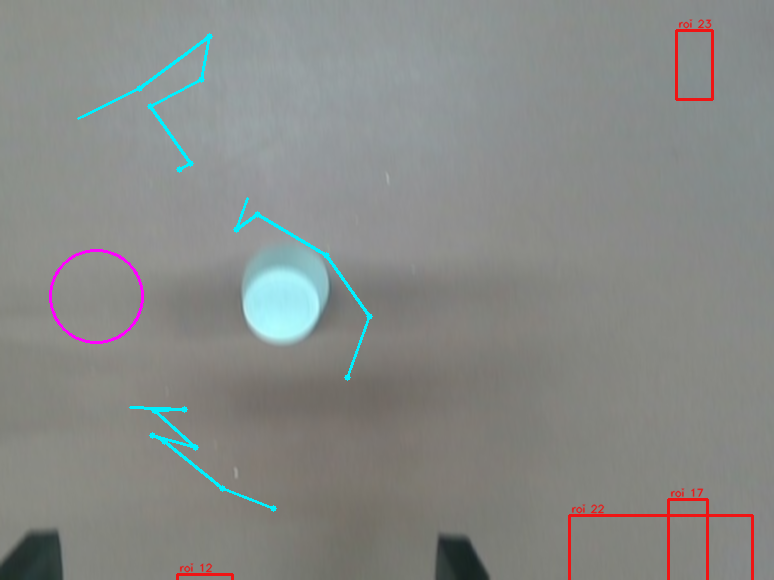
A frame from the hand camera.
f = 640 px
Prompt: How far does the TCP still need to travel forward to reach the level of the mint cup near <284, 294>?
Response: Projected onto the approach axis, the distance from the fingertips to the mint cup near <284, 294> comes to 0.308 meters.

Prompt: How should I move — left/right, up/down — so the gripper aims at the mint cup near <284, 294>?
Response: The horizontal and vertical correction to target the mint cup near <284, 294> is 0.004 meters right and 0.044 meters up.

